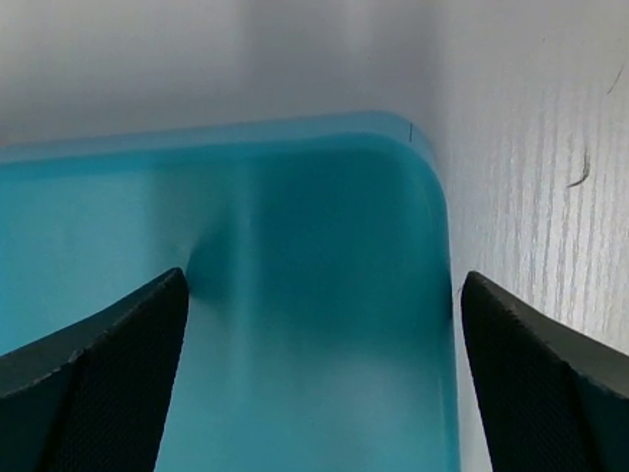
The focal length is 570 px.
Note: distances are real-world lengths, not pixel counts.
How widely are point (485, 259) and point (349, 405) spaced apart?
8.1 cm

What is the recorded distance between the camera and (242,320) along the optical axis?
5.99 inches

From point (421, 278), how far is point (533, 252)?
7.8 cm

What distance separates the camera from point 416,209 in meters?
0.14

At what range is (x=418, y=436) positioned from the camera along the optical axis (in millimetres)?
154

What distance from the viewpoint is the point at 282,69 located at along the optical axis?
0.20m

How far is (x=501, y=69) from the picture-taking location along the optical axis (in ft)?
0.60

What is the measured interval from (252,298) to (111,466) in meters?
0.06

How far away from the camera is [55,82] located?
21.0 cm

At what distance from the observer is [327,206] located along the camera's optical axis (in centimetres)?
13.8

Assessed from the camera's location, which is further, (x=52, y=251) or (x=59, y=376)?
(x=52, y=251)

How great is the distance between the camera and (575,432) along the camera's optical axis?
0.261 ft

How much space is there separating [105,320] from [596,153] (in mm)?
162

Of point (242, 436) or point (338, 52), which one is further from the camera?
point (338, 52)

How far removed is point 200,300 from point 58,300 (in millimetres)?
42

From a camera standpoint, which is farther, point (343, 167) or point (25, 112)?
point (25, 112)

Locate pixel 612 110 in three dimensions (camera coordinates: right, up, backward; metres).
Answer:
(0.099, 0.042, -0.181)

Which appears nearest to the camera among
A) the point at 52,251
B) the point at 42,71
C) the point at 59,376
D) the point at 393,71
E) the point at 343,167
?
the point at 59,376

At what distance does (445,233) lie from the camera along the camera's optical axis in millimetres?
142

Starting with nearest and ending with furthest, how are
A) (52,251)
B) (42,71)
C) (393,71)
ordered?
(52,251) → (393,71) → (42,71)

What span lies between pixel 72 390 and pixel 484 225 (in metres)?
0.15

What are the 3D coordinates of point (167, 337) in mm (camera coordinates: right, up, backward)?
(-33, -23, -131)

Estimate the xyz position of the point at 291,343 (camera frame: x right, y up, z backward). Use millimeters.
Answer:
(-6, -28, -152)
